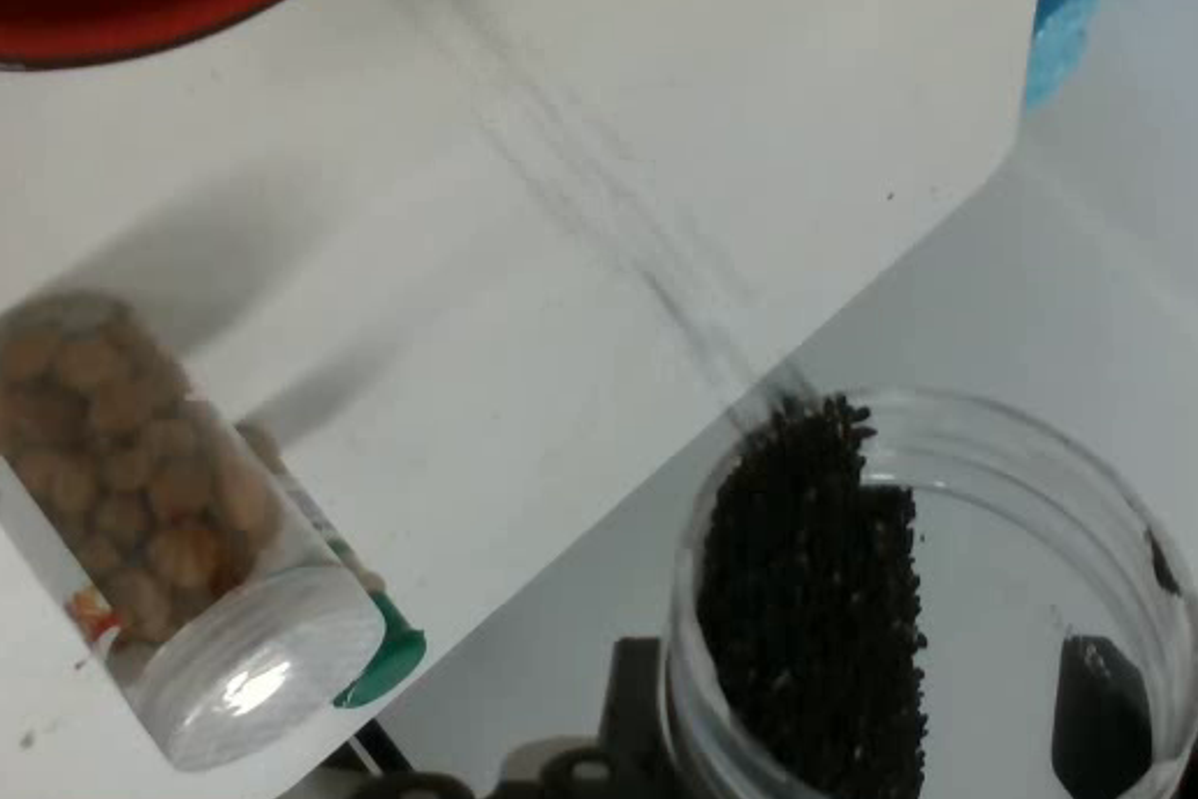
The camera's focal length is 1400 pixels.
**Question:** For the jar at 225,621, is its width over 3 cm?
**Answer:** yes

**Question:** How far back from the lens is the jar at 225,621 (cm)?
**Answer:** 34.8 cm, roughly.

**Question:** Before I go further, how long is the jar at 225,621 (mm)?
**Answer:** I'd guess 134 mm.

